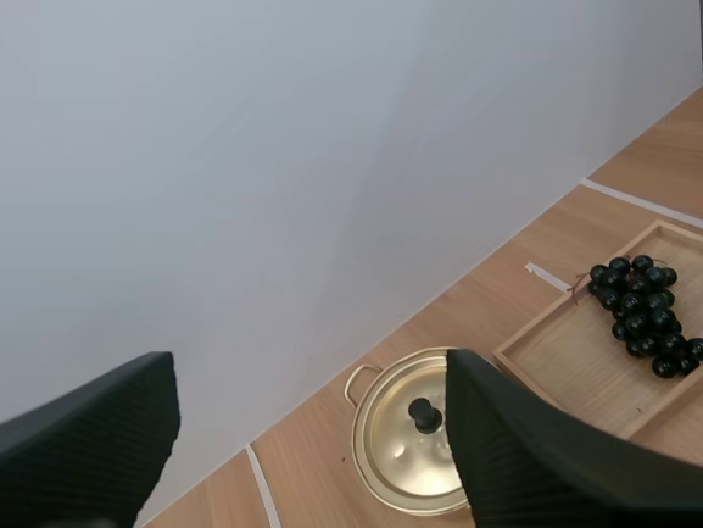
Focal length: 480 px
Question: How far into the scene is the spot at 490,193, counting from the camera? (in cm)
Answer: 63.0 centimetres

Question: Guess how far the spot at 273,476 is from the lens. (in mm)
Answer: 598 millimetres

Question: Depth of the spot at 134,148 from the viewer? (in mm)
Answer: 427 millimetres

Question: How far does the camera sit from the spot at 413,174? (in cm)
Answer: 56.6 centimetres

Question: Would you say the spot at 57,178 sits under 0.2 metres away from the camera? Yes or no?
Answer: No

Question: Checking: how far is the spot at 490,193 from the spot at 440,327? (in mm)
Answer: 192 millimetres

